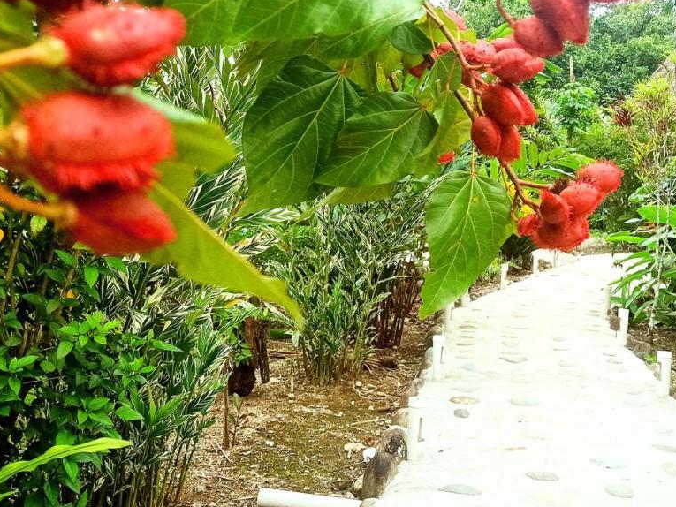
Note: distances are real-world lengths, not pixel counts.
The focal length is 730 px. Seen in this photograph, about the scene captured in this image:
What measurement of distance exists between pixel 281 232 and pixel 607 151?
862cm

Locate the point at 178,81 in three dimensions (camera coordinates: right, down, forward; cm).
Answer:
(-48, -52, 219)

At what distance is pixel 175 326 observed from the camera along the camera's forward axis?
7.28 feet

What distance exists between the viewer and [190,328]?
90.0 inches

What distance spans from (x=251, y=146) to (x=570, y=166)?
5690 mm

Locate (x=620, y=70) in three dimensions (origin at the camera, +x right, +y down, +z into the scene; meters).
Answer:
(6.27, -4.06, 15.83)

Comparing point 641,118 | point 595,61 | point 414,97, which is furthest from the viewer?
point 595,61

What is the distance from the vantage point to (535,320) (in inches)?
229

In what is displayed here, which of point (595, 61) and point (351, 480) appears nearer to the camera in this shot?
point (351, 480)

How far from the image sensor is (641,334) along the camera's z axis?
5.40 m

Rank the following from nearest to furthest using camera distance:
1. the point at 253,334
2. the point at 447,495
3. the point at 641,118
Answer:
1. the point at 447,495
2. the point at 253,334
3. the point at 641,118

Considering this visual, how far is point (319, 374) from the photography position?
421 centimetres

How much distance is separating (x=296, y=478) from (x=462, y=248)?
2751 millimetres

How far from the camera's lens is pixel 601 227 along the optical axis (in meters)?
10.9

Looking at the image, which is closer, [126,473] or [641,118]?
[126,473]

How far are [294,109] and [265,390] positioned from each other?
3.83 metres

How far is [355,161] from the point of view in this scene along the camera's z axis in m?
0.39

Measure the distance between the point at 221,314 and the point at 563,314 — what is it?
4.24 meters

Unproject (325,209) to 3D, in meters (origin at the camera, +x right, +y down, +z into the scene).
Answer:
(-0.07, -0.25, 4.13)

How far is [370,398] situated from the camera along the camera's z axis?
408 cm

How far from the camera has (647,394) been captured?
150 inches

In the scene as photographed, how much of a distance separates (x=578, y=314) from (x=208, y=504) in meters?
4.24

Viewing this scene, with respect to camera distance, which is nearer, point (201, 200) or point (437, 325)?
point (201, 200)
